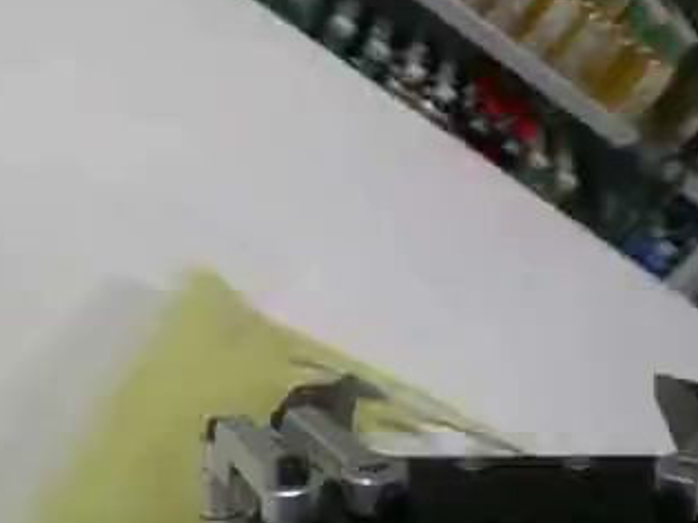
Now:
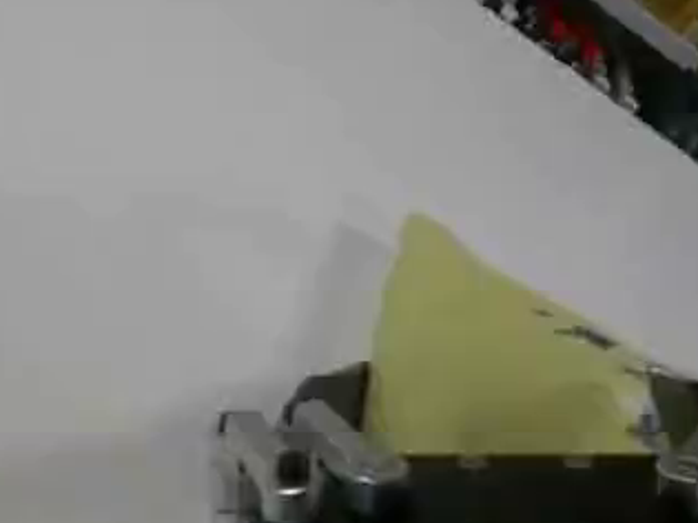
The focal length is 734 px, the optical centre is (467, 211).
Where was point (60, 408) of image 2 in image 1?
out of view
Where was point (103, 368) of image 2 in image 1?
out of view
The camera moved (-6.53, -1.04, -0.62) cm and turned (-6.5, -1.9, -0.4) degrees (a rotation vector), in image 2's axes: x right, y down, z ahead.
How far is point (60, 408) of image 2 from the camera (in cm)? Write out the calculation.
In image 1: out of view, so can't triangulate
Depth by eye ≈ 16.2 cm
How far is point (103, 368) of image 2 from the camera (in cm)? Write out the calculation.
In image 1: out of view, so can't triangulate
Depth by eye ≈ 17.4 cm
